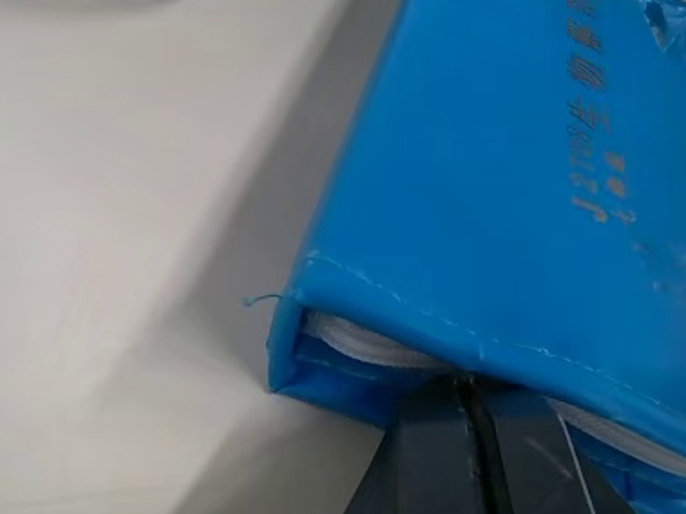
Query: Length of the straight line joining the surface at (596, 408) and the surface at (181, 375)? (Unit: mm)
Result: 57mm or so.
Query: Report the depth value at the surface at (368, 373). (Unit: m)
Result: Roughly 0.099m.
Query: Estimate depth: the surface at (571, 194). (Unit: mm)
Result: Its depth is about 119mm.
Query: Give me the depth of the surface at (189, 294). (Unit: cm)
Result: About 11.3cm from the camera.
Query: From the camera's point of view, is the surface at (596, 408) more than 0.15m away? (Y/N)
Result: N
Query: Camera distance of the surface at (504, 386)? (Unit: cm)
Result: About 8.8cm.
